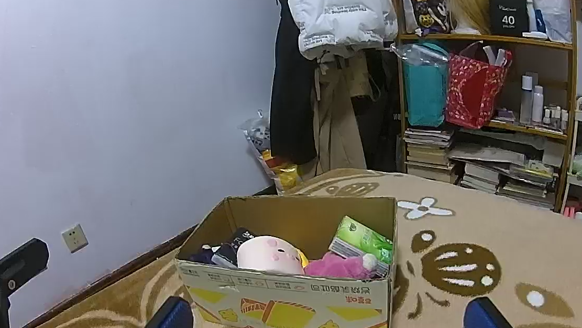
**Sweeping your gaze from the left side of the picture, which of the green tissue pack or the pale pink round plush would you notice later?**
the green tissue pack

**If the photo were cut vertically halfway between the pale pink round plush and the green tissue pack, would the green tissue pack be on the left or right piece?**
right

